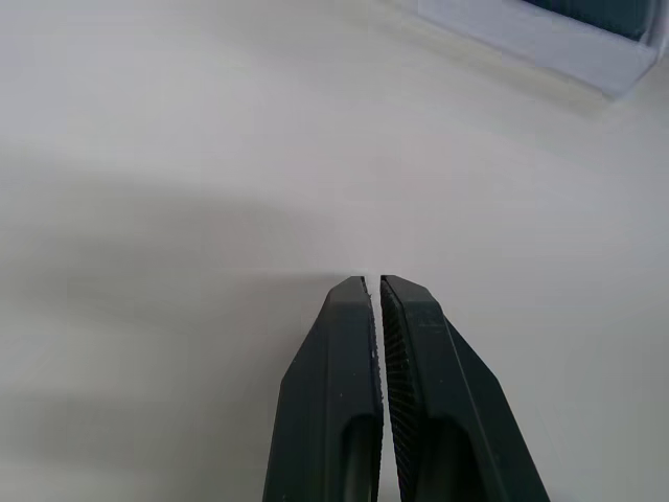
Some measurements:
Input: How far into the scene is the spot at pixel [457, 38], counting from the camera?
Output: roughly 13.9 centimetres
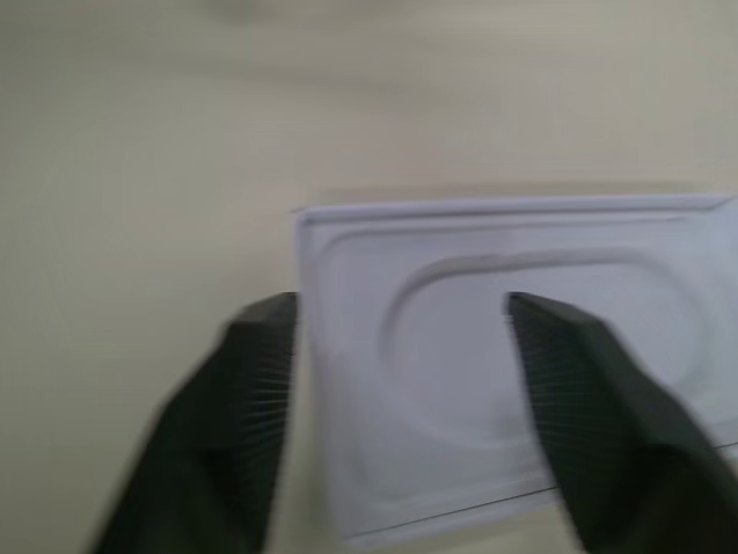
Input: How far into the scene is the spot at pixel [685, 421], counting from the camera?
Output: roughly 6.2 centimetres
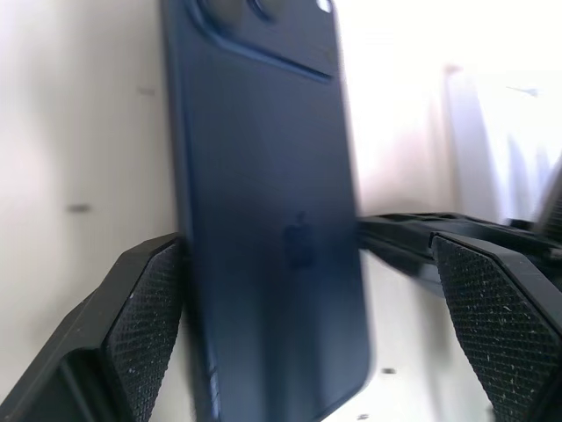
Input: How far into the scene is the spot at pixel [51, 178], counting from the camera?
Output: roughly 8.4 centimetres
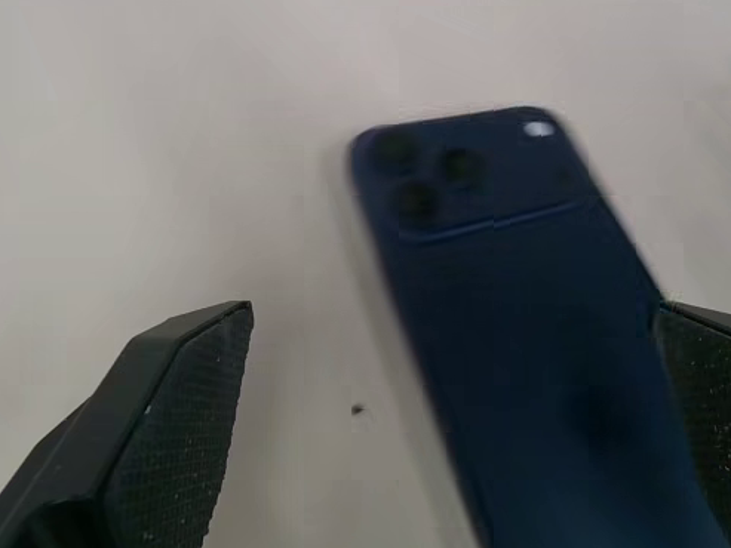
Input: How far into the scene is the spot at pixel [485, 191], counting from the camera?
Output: roughly 16.4 centimetres
